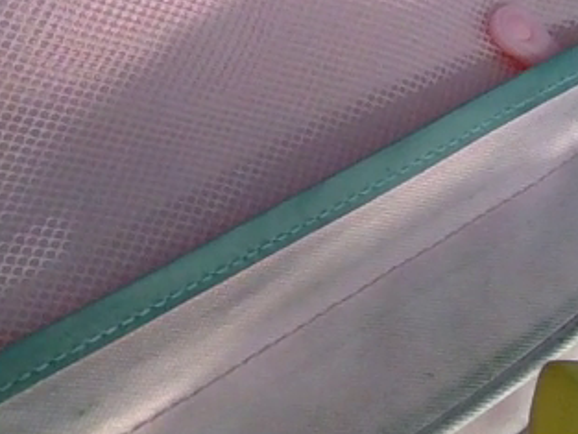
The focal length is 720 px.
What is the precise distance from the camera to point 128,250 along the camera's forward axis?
14.9 centimetres

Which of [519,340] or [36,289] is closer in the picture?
[36,289]

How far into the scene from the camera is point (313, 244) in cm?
15.6

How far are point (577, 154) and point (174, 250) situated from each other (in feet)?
0.341

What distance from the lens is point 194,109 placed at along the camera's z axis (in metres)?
0.163

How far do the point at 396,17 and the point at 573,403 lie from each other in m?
0.117

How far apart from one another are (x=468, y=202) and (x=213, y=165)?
2.37 inches

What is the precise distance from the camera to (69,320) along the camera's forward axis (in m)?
0.140

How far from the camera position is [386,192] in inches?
6.40

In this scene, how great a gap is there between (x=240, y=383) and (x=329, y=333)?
0.022 meters

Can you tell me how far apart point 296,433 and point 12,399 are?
57 mm

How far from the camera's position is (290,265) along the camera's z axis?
154 mm

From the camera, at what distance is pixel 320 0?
17.6cm

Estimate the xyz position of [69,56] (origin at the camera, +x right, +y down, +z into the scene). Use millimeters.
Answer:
(-48, -35, 152)

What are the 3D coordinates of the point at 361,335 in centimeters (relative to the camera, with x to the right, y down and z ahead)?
(1.5, 2.5, 16.1)

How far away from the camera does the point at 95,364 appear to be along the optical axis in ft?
0.456

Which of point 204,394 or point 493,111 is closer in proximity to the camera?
point 204,394

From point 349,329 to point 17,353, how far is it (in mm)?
69

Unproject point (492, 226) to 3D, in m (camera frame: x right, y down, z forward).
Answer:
(0.047, 0.002, 0.175)

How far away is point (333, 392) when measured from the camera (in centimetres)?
15.7
